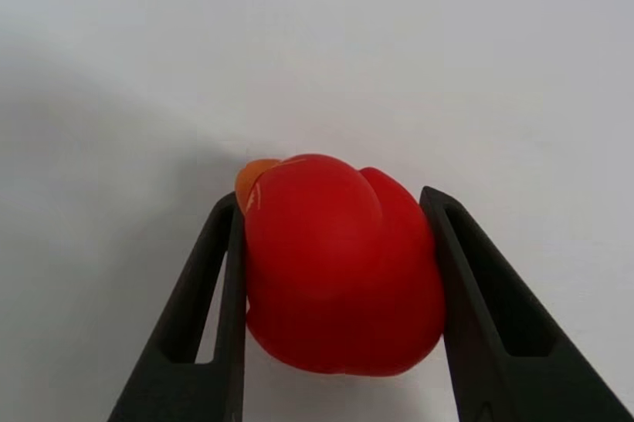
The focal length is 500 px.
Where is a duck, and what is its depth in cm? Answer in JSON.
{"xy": [341, 267], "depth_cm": 9.3}
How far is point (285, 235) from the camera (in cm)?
9.4
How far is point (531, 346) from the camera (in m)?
0.081
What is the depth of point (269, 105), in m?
0.154
